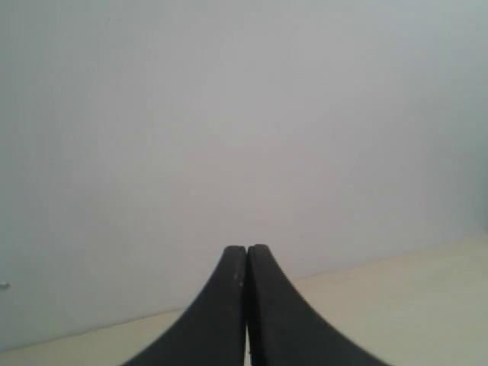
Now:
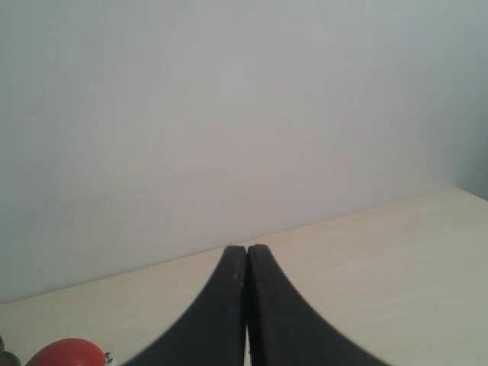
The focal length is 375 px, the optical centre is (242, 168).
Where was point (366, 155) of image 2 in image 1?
[395, 201]
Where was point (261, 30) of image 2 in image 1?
[287, 81]
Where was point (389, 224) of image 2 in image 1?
[422, 273]
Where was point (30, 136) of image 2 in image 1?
[68, 183]
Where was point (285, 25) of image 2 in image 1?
[311, 77]
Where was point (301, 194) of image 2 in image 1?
[329, 240]
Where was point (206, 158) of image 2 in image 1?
[233, 204]
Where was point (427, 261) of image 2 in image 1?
[464, 314]
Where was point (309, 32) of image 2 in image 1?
[334, 83]
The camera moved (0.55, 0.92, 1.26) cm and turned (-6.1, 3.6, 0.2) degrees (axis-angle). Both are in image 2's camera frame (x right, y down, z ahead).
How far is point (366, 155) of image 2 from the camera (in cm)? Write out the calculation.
Match in image 1: (395, 201)
Lens distortion: small
Corrected for the turn = (395, 201) rotated by (6.1, -3.6, -0.2) degrees = (368, 160)
Disparity in y = 160 - 155 = 5 px, too small to triangulate
Depth by eye ≈ 67.7 cm
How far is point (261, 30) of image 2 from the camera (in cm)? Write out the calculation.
Match in image 1: (287, 81)
Lens distortion: small
Corrected for the turn = (287, 81) rotated by (6.1, -3.6, -0.2) degrees = (264, 38)
Disparity in y = 38 - 30 = 8 px, too small to triangulate
Depth by eye ≈ 58.7 cm
